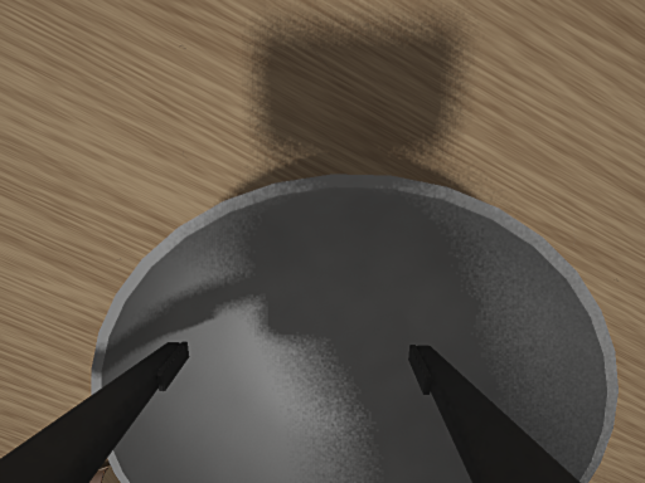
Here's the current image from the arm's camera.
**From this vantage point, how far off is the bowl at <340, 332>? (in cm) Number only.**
13.6

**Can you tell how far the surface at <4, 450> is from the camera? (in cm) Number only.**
16.7

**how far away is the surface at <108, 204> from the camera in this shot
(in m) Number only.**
0.127

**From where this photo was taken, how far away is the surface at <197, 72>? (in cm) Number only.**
11.2

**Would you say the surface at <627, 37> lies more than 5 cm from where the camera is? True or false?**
true

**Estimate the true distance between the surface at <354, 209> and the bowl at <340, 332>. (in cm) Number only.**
6.5

